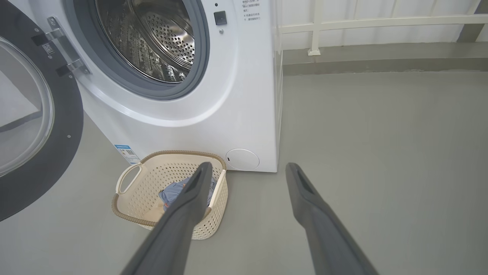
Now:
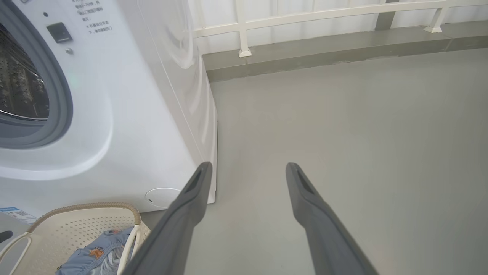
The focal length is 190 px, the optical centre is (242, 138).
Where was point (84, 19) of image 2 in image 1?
[244, 10]
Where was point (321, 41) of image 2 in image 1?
[394, 47]
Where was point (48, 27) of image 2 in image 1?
[214, 13]
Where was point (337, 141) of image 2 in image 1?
[400, 143]
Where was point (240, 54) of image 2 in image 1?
[309, 53]
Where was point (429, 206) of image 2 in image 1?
out of view
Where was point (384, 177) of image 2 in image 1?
[445, 182]
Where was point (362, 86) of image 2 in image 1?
[434, 96]
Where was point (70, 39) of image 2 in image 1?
[225, 23]
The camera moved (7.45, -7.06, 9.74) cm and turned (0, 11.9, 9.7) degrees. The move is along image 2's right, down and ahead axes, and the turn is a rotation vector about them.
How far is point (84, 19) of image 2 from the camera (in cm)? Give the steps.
Same point in image 1: (244, 10)
Lens distortion: too large to triangulate
Estimated depth ≈ 19.1 cm
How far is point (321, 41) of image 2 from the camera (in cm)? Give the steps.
Same point in image 1: (394, 47)
Lens distortion: too large to triangulate
Estimated depth ≈ 104.1 cm
